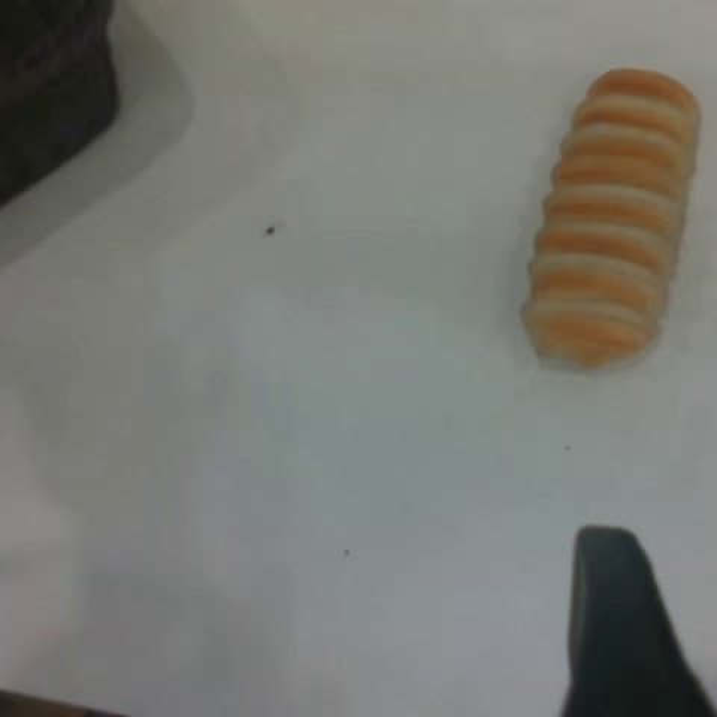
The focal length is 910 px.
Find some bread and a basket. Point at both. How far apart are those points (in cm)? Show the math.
Bread: pixel (610, 217), depth ≈ 40.6 cm
Basket: pixel (17, 106), depth ≈ 44.4 cm
Gap in the image plane ≈ 28.6 cm
Depth gap = 44.4 − 40.6 = 3.8 cm
Distance = √(gap in the image plane² + depth gap²) = √(28.6² + 3.8²) = 28.9 cm
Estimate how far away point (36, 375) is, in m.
0.470
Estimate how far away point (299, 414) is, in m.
0.441
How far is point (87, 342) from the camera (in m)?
0.472
